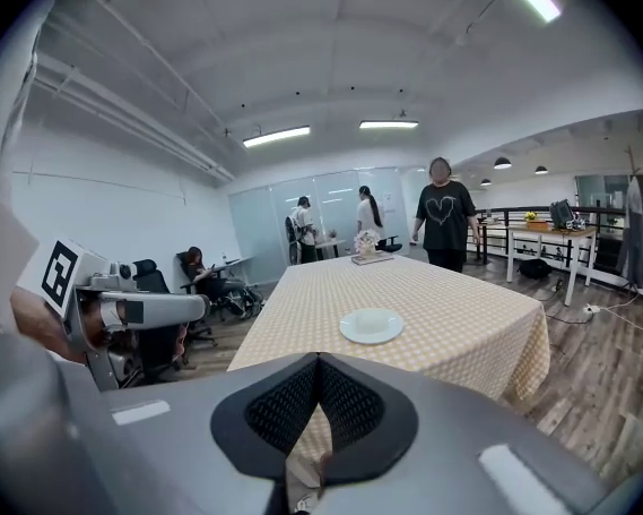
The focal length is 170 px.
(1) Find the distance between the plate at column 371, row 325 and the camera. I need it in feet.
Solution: Approx. 1.3 ft
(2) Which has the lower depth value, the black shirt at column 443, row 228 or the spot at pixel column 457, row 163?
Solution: The black shirt at column 443, row 228
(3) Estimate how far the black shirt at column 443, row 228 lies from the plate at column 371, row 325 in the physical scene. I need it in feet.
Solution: Approx. 5.1 ft
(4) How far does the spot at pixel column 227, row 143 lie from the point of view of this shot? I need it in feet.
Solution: Approx. 10.7 ft
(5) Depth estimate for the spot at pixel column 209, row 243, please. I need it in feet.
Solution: Approx. 9.8 ft
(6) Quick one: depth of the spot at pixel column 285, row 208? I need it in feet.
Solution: Approx. 12.9 ft
